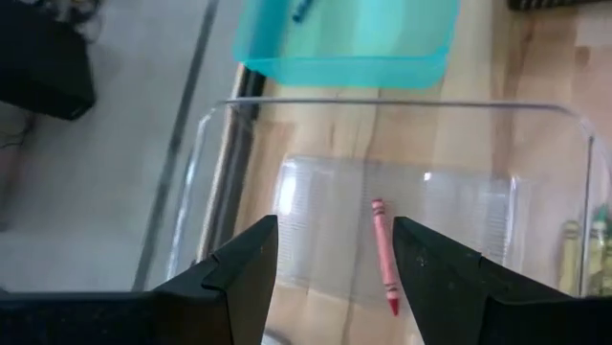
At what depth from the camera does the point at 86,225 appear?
1.82 metres

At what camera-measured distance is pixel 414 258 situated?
8.8cm

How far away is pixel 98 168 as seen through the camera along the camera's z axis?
1.86 meters

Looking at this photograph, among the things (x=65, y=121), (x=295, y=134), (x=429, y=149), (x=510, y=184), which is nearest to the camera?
(x=510, y=184)

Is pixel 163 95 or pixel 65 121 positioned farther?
pixel 65 121

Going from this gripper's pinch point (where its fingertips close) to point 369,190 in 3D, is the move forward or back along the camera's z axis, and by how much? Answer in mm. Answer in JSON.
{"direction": "forward", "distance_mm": 167}

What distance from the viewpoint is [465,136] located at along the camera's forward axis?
25.1 cm

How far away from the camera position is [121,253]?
1.66 m

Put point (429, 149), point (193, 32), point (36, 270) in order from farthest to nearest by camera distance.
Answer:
point (36, 270) → point (193, 32) → point (429, 149)

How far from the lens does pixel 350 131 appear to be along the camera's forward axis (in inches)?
11.55

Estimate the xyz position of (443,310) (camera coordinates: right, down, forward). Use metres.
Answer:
(0.033, 0.033, 0.074)

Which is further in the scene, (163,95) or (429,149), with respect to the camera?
(163,95)

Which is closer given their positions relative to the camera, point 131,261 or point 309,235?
point 309,235

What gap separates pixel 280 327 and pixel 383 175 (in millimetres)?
170

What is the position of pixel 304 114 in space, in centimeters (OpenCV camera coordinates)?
(-0.4, -6.2, 31.8)

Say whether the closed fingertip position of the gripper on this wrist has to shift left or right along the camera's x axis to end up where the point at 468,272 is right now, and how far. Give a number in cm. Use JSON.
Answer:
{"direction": "right", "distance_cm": 2.4}

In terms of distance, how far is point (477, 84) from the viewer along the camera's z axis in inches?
9.98

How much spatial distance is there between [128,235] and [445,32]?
1.82 metres

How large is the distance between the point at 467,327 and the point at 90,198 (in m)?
2.24

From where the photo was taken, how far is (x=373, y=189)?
275 millimetres

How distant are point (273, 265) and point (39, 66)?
2341 mm

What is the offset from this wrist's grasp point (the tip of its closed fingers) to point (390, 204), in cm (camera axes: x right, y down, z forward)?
(6.0, 0.6, 15.7)

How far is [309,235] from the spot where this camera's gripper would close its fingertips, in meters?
0.19

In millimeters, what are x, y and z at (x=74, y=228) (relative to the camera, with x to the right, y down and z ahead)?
(-1429, 324, 1867)

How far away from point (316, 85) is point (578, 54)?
21.1 centimetres

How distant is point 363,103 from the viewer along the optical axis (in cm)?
29.3

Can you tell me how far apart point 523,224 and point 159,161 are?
1726mm
